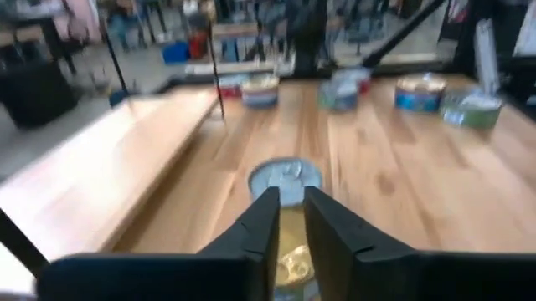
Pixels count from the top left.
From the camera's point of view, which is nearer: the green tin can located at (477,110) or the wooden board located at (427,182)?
The wooden board
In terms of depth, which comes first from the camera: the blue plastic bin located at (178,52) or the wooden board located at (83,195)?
The wooden board
